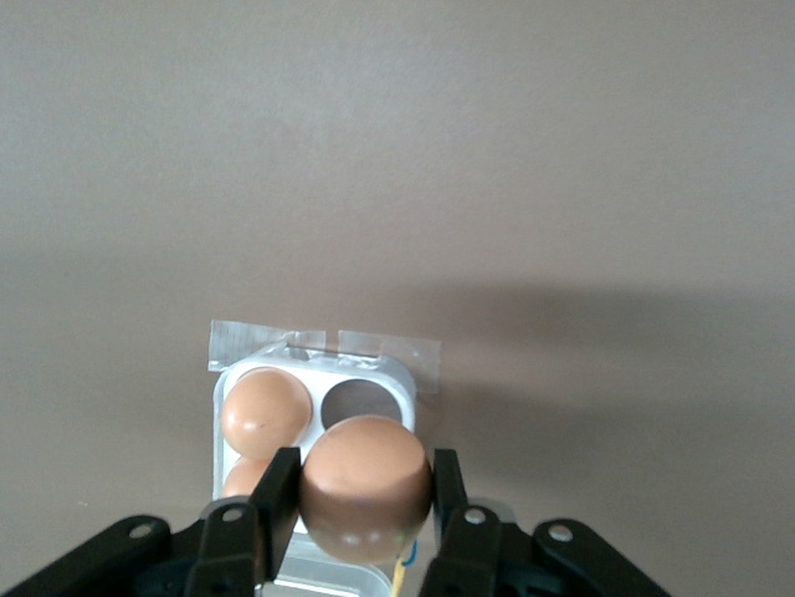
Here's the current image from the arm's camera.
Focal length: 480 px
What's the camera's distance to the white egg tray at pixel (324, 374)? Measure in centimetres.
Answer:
approximately 23.7 cm
